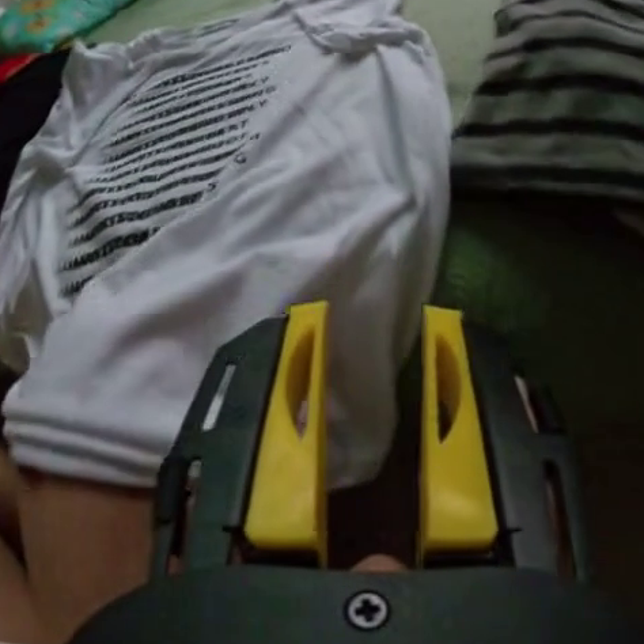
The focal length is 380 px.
nearer the camera, the point at [196, 36] or the point at [495, 231] - the point at [495, 231]
measured distance the point at [502, 294] to the point at [377, 146] - 163 mm
the point at [502, 294] depth from viewpoint - 231 mm
